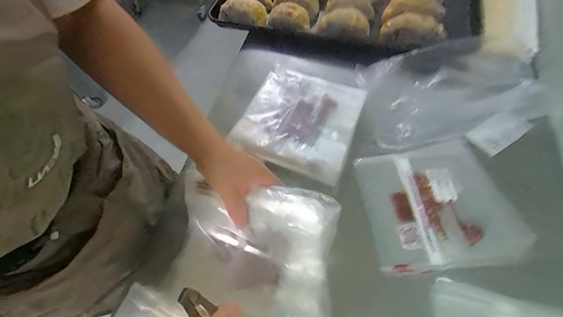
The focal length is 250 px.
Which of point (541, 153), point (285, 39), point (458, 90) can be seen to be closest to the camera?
point (541, 153)

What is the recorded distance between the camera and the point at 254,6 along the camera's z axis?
1.888ft

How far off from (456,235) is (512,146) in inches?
7.02

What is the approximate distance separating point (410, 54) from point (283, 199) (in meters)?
0.390

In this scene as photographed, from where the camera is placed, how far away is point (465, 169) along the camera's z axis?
0.396 metres

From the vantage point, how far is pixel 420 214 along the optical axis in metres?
0.364

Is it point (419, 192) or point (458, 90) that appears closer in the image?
point (419, 192)

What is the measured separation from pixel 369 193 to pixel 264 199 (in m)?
0.182

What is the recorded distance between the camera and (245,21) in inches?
21.99

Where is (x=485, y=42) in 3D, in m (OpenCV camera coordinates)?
(0.377, -0.214, 0.458)

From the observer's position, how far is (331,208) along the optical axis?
0.268 meters

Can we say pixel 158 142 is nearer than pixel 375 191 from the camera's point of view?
No

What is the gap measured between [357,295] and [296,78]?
16.76 inches

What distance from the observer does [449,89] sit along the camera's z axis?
456 mm

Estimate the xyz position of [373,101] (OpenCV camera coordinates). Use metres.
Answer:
(0.169, -0.105, 0.456)

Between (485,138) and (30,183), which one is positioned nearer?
(30,183)

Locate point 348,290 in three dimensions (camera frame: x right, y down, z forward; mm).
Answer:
(130, 257, 485)

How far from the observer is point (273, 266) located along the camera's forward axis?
313 millimetres

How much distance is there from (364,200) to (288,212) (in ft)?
0.514

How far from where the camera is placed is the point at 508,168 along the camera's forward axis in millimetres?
384

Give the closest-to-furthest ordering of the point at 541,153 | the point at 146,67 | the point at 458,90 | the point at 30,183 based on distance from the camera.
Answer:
the point at 30,183 < the point at 146,67 < the point at 541,153 < the point at 458,90

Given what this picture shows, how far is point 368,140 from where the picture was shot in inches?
16.77

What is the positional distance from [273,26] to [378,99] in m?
0.284
